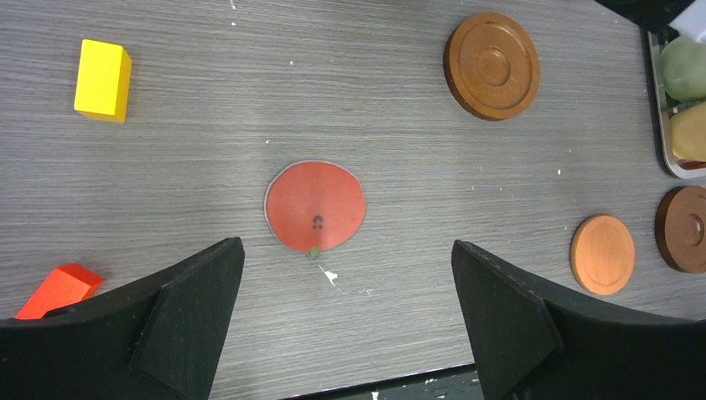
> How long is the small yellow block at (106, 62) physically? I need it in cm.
Approximately 5.3 centimetres.
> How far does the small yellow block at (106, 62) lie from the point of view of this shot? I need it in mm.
Approximately 248 millimetres.
